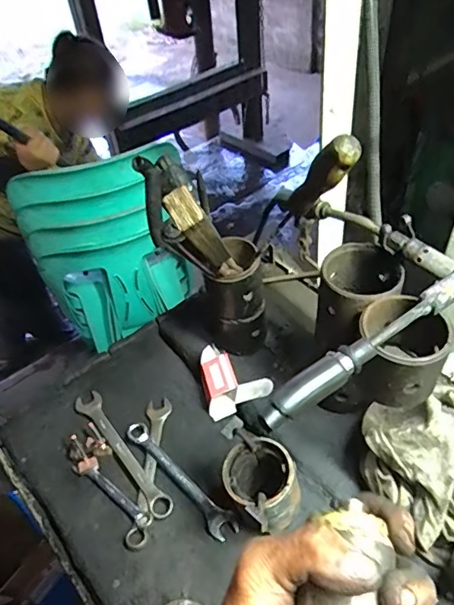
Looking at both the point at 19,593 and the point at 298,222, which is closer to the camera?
the point at 298,222

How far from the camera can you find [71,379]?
75.3 cm

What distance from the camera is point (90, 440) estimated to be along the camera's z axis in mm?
685

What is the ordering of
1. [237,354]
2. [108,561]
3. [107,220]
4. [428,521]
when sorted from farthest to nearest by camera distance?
[107,220]
[237,354]
[108,561]
[428,521]

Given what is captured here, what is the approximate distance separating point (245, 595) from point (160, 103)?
2786 mm

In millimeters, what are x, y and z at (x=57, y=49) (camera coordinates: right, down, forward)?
(-474, -707, 1407)

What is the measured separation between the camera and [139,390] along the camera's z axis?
0.735 m

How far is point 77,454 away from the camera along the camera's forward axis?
669 millimetres

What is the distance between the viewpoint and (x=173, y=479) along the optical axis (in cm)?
62.8

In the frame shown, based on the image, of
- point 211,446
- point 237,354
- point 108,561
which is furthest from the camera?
point 237,354

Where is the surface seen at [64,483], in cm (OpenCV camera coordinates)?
(-21.9, 24.5, 65.4)

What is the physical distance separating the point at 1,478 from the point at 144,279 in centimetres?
98.5

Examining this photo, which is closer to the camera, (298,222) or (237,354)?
(298,222)

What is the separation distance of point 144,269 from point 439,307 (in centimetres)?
88.0

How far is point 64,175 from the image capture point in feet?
3.236

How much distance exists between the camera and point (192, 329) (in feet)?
2.590

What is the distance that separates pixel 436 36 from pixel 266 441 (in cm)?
204.7

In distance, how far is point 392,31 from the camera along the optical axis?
1.867m

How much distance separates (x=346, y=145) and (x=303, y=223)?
0.287 meters

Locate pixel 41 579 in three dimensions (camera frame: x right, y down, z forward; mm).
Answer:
(-476, 713, 1239)

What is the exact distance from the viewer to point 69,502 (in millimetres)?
635

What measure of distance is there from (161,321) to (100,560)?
0.371 m

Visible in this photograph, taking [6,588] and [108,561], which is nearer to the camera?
[108,561]
